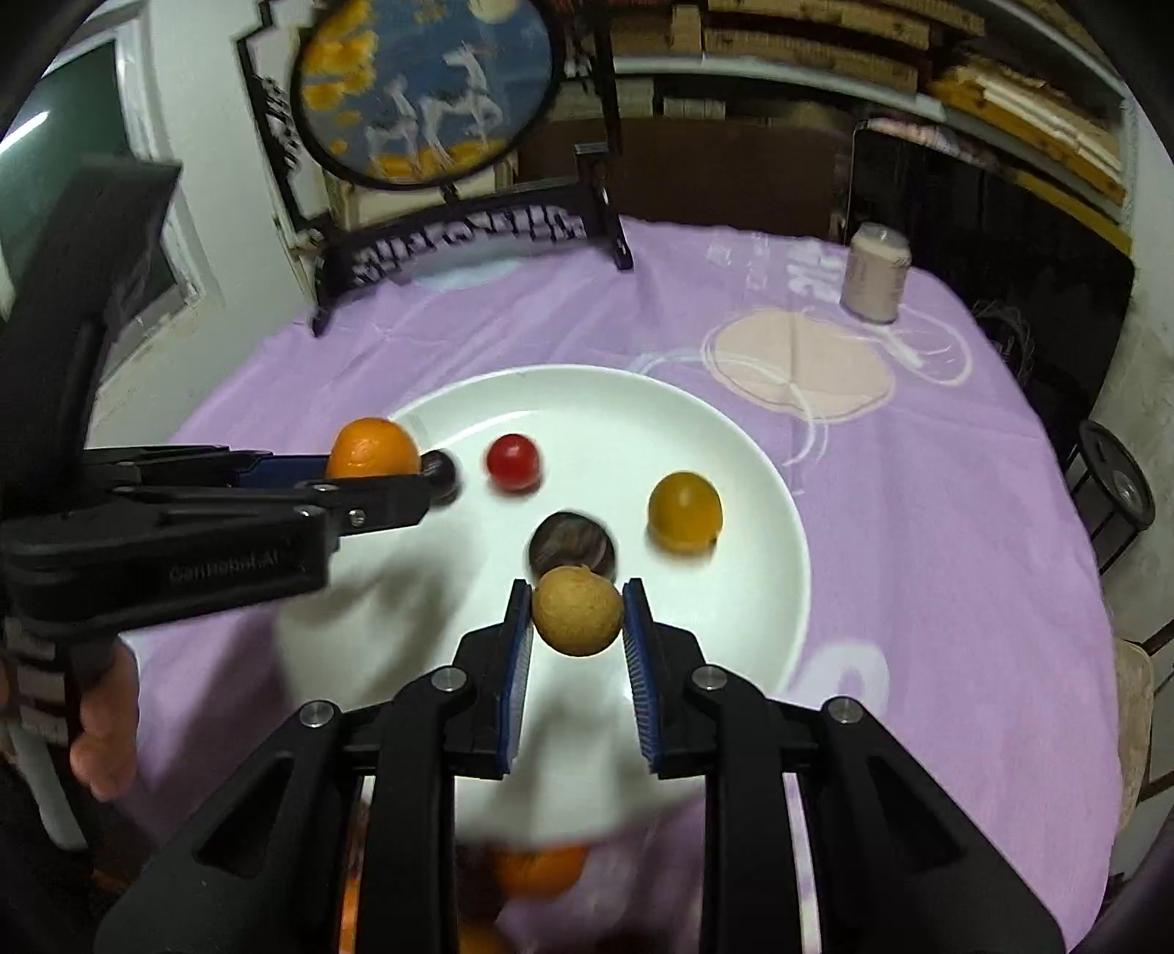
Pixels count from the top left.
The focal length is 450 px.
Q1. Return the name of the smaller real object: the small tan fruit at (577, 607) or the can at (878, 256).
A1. the small tan fruit

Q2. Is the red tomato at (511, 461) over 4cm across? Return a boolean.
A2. false

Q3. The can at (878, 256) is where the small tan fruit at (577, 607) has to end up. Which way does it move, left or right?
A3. right

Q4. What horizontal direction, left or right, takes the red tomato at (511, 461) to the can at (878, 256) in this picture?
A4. right

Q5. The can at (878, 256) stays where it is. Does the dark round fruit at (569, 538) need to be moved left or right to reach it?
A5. right

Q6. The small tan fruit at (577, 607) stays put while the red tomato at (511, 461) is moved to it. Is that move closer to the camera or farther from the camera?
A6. closer

